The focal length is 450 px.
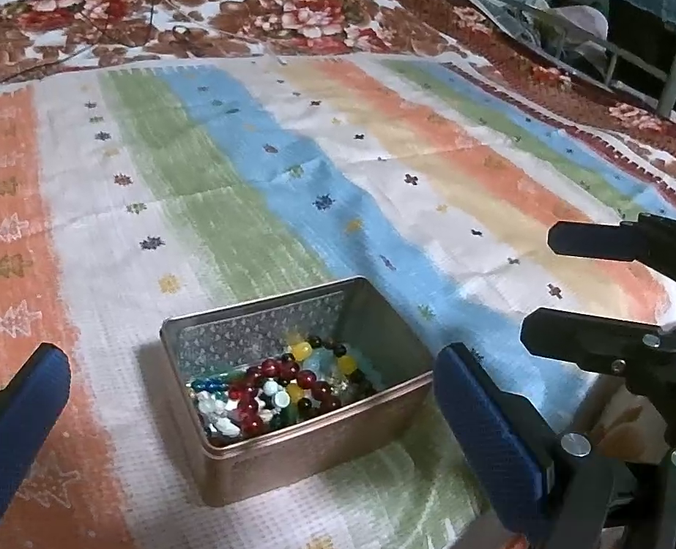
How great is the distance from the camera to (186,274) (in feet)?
1.20

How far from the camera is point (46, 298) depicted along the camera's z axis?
30.2 cm

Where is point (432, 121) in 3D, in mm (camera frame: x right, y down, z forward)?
(169, -256, 731)

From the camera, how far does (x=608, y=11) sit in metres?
1.38

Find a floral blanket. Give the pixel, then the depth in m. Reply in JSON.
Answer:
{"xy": [171, 12], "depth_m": 0.889}

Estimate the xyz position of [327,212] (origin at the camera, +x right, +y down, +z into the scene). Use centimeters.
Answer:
(-1.0, -6.6, 47.7)

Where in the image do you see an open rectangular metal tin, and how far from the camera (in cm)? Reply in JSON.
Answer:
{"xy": [229, 465], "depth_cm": 19.7}

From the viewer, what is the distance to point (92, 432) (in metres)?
0.23

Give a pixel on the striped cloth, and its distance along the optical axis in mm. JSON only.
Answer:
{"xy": [171, 195], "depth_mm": 441}

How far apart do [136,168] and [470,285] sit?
1.248ft

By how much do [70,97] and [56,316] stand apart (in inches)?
18.05

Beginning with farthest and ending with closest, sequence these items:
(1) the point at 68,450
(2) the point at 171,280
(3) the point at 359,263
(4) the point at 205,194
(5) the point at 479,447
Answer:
(4) the point at 205,194
(3) the point at 359,263
(2) the point at 171,280
(1) the point at 68,450
(5) the point at 479,447

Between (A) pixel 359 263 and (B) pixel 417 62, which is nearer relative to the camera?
(A) pixel 359 263

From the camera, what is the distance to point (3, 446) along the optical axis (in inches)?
2.59

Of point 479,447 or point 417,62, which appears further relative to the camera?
point 417,62

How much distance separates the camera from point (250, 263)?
39.3 centimetres

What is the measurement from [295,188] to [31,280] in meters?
0.30

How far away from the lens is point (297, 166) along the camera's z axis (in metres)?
0.52

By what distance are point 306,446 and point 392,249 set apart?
252mm

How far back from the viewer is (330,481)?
260 mm
